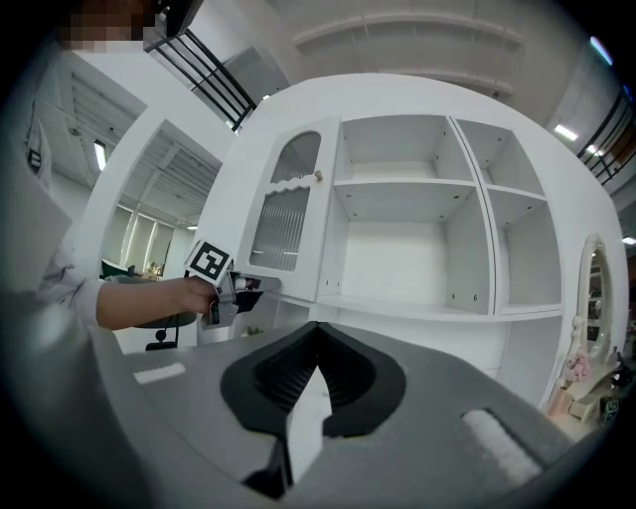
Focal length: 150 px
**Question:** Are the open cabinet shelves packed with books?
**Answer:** No, they are empty.

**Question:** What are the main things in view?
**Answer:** White cabinet, glass-paned door, mirror, black gripper, person's arm

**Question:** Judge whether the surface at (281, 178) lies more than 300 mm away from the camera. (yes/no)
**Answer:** Yes

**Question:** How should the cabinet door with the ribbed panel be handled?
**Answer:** Swing it slowly by its knob or edge and avoid pressing on the ribbed panel.

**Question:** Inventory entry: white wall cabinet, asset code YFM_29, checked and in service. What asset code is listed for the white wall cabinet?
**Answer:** YFM_29

